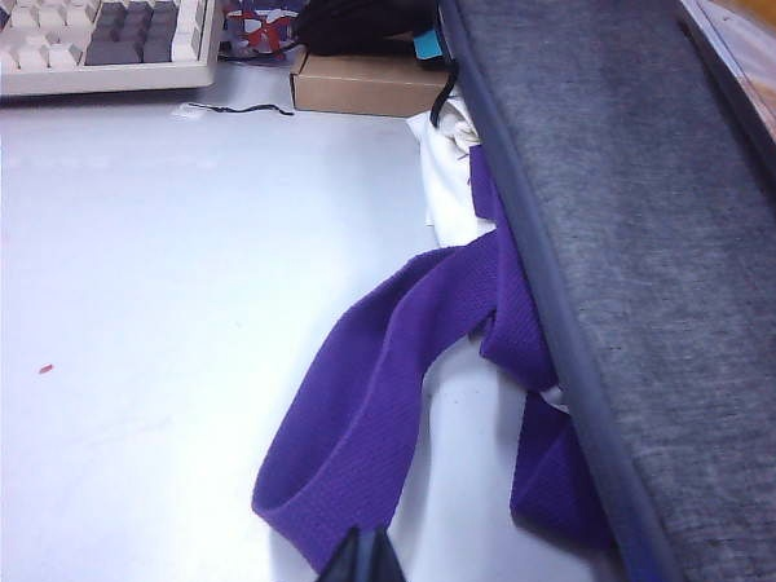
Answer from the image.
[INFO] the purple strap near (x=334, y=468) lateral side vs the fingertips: Left.
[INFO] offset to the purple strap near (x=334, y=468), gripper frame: 2.1 cm left, then 6.4 cm down, then 7.5 cm forward.
